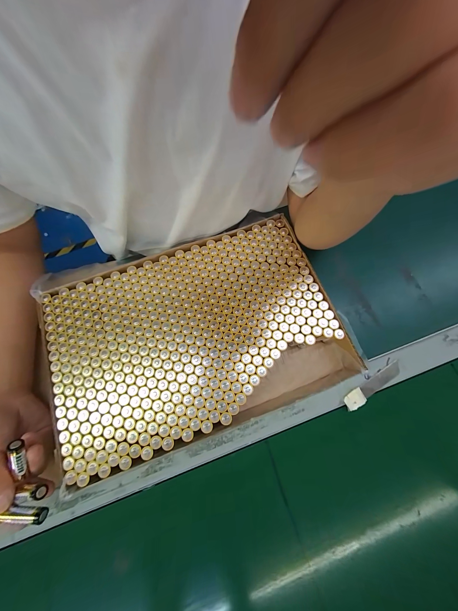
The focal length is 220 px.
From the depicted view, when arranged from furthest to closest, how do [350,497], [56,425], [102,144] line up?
[350,497]
[56,425]
[102,144]

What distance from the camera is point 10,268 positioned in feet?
1.129

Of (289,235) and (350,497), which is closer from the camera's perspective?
(289,235)

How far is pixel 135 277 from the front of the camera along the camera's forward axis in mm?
317

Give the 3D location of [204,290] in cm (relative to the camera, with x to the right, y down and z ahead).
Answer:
(-3.5, -2.1, 30.9)

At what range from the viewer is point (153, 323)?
29.7 centimetres

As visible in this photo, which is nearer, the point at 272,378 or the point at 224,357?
the point at 224,357

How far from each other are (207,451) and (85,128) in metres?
0.369

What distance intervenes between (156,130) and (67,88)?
0.197 feet

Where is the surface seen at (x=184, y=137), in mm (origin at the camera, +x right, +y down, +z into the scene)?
(-38, -146, 191)

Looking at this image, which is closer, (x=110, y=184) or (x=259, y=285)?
(x=110, y=184)

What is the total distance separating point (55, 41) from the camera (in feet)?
0.434

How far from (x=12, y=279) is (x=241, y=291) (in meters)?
0.359

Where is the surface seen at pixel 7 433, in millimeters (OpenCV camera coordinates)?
(-254, 147, 252)

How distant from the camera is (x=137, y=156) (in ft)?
0.641

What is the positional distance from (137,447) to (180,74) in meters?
0.347

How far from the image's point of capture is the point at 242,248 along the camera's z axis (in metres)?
0.327

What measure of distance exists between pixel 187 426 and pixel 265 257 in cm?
24.5

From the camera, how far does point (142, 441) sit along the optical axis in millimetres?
254

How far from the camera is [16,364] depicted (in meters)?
0.308

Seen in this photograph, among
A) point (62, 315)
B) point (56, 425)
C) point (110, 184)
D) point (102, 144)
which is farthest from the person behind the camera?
point (62, 315)

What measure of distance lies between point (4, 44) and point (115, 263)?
270 mm

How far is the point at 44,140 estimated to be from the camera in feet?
0.579
